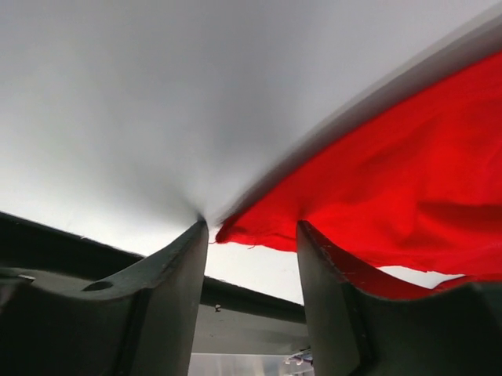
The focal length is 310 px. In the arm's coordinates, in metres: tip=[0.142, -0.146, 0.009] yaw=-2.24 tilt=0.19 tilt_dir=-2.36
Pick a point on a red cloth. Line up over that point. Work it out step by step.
Red cloth: at (403, 192)
Spot straight below the gripper: (249, 222)
Error right in the image ≈ 0.076 m
Error up in the image ≈ 0.009 m
Image right, in the arm's axes = (cos(yaw), sin(yaw)) = (cos(-2.24), sin(-2.24)) = (-0.620, -0.784)
Image up, in the arm's axes = (-sin(yaw), cos(yaw)) = (0.784, -0.620)
Move = error right × image right + error up × image up = 0.076 × (-0.620, -0.784) + 0.009 × (0.784, -0.620) = (-0.040, -0.065) m
New position = tip + move = (0.142, -0.146) + (-0.040, -0.065) = (0.102, -0.211) m
Distance to move = √((-0.040)² + (-0.065)²) = 0.076 m
Lined up before moving (within 0.02 m)? 0.076 ≥ 0.02, so no
